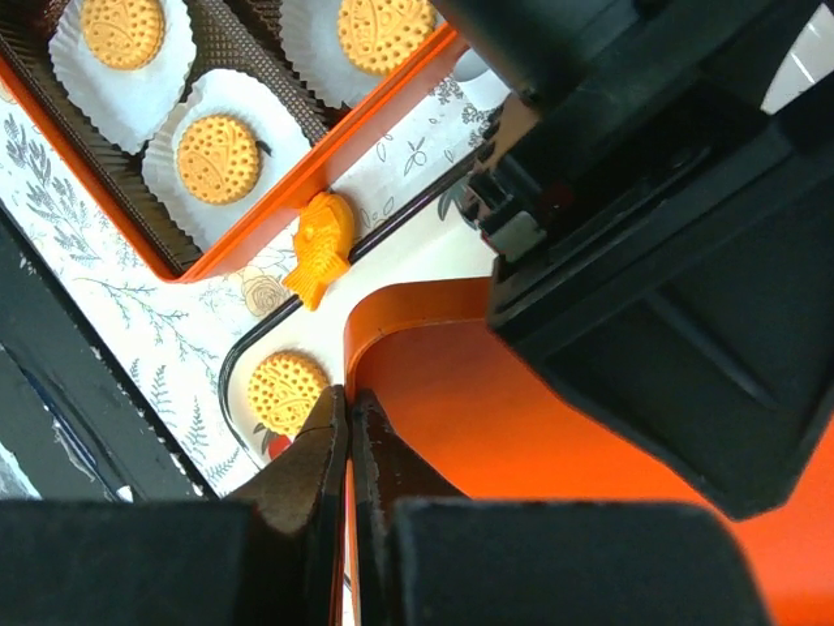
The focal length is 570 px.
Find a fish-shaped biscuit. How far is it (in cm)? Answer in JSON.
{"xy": [318, 248], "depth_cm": 29.0}
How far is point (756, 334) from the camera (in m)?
0.101
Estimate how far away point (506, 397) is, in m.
0.154
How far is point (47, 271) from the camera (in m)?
0.377
